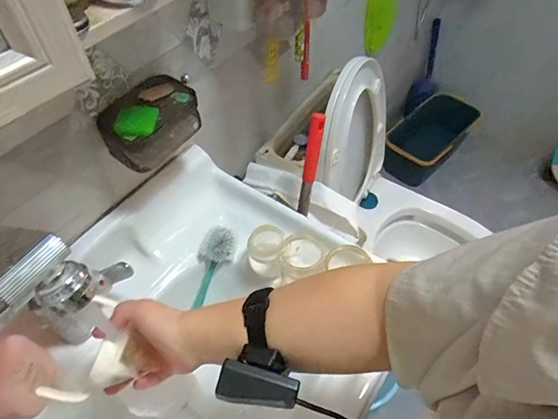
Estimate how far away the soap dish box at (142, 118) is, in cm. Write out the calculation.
Edges: (111, 155), (191, 88)
Real size ≈ 14.8 cm
Size in pixels = √((191 − 111)² + (155 − 88)²) = 104 px
Focal length ≈ 400 px
Distance = focal length × real size / size in pixels = 400 × 14.8 / 104 = 56.9 cm
